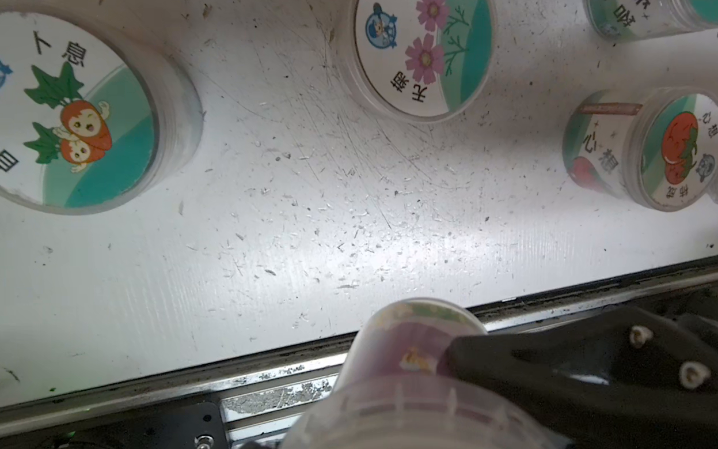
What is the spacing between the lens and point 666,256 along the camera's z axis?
1.229 feet

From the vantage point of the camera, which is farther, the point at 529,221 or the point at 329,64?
the point at 529,221

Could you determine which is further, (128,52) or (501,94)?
(501,94)

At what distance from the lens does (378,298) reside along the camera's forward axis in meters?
0.333

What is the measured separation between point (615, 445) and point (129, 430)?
339 millimetres

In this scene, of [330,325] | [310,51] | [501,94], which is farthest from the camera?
[330,325]

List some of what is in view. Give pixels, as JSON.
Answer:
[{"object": "seed container", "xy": [418, 436]}]

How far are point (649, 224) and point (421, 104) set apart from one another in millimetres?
311

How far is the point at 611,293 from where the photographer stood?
1.205 ft

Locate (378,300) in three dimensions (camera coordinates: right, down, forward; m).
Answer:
(0.018, 0.062, 0.334)

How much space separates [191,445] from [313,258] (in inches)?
6.65

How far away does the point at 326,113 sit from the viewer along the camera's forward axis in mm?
289

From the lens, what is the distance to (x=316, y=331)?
0.332 meters

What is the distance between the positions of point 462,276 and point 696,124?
8.10 inches

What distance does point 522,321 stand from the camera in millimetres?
360

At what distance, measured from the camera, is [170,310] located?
30.9 centimetres

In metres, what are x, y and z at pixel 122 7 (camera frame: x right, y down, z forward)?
(-0.136, -0.118, 0.258)

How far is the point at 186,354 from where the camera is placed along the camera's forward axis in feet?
1.048
